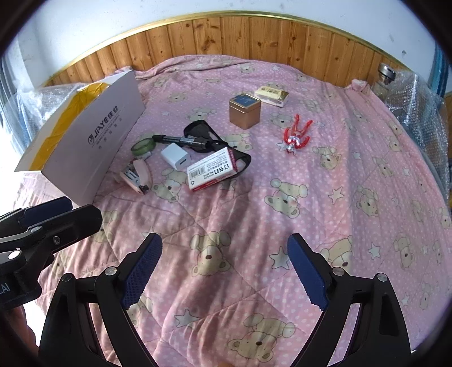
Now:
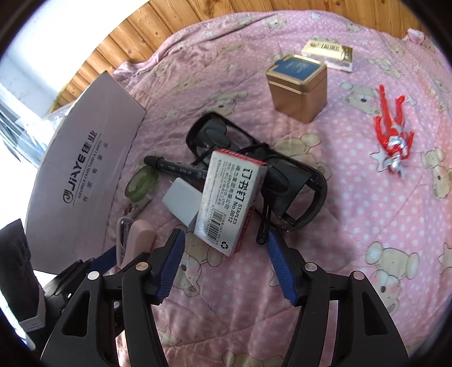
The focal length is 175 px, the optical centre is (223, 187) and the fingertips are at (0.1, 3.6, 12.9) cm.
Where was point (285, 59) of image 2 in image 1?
[242, 95]
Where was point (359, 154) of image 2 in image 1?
[270, 143]
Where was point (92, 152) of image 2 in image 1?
[112, 119]
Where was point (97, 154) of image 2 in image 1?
[114, 122]
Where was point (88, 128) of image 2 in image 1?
[114, 103]
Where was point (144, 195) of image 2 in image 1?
[146, 152]
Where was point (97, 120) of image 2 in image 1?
[121, 101]
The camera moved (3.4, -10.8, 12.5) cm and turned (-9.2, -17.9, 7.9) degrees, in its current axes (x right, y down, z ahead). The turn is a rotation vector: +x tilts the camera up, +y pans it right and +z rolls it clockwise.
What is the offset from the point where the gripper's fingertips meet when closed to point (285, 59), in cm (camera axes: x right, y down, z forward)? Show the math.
Match in image 1: (242, 95)
Lens distortion: too large to triangulate
Estimated depth ≈ 13.1 cm
Right of the camera ≈ 6.1 cm
Down from the camera ≈ -12.8 cm
From the fingertips = (right, down, depth) − fingertips = (6.1, -12.8, 13.1) − (0.1, 3.6, 12.9) = (6.0, -16.4, 0.2) cm
Would closing now pinch that exact spot? no
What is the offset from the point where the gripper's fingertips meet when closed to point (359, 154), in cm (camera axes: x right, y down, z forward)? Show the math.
Match in image 1: (270, 143)
Lens distortion: noticeable, but triangulation still works here
With the camera's turn undone = (270, 143) rotated by (9.2, 17.9, -7.9) degrees = (331, 90)
Parallax in y = 90 − 154 = -64 px
Pixels from centre = 90 − 187 = -97 px
Depth = (focal length × move down − pixels from centre × move ahead) ÷ parallax = (175 × (-10.8) − (-97) × 12.5) ÷ (-64) = (-1890 − (-1212.5)) ÷ (-64) = -677.5 ÷ (-64) = 10.6 cm
Right of the camera ≈ 10.8 cm
Down from the camera ≈ -2.6 cm
From the fingertips = (right, down, depth) − fingertips = (10.8, -2.6, 10.6) − (0.1, 3.6, 12.9) = (10.7, -6.2, -2.3) cm
Would closing now pinch that exact spot? no
